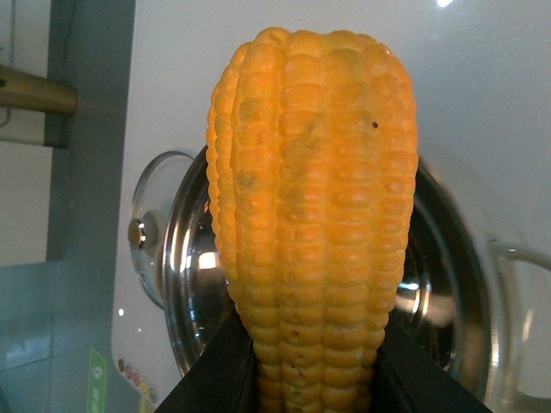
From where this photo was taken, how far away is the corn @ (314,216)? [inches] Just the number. 2.6
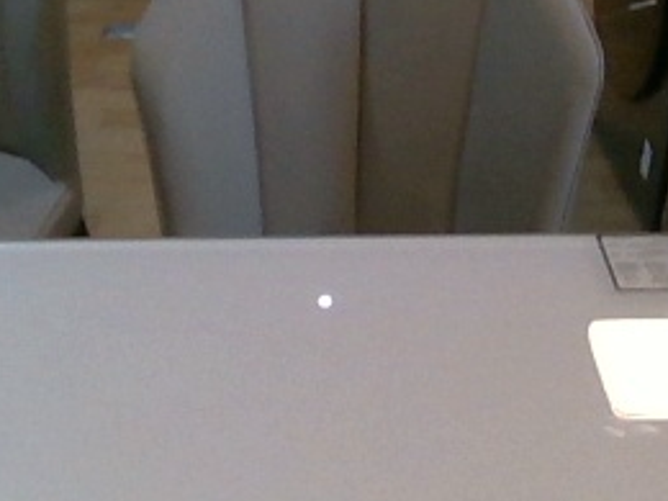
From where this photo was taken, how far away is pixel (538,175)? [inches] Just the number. 41.5
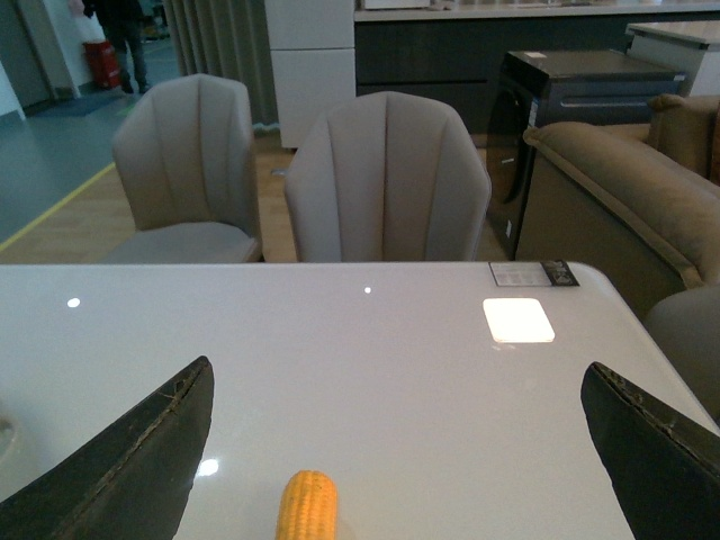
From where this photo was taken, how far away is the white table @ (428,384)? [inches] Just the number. 22.3
